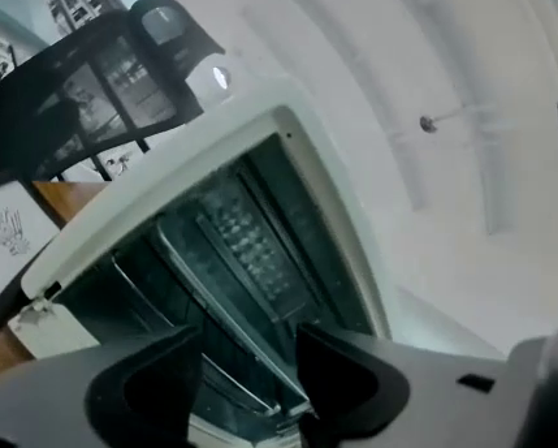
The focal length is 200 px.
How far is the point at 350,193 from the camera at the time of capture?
120 millimetres

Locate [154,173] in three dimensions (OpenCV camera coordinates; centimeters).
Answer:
(-6.4, -2.7, 8.7)

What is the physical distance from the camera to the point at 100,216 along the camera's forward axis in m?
0.082

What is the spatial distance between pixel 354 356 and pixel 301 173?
0.095 metres

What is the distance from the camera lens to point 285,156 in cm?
11.6

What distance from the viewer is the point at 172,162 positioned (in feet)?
0.293

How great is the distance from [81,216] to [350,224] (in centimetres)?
16.3

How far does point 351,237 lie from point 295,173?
0.055 meters

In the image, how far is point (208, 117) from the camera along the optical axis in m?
0.088

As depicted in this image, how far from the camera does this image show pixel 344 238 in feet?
0.420

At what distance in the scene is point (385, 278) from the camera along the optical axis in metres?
0.142

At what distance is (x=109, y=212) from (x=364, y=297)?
0.603 ft

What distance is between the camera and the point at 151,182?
0.291 ft

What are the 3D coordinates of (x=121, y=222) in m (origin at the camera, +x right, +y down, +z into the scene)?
(-0.089, -0.002, 0.090)

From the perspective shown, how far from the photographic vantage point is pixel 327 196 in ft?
0.389

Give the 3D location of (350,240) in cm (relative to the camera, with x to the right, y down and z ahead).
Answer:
(4.7, 1.0, 12.8)
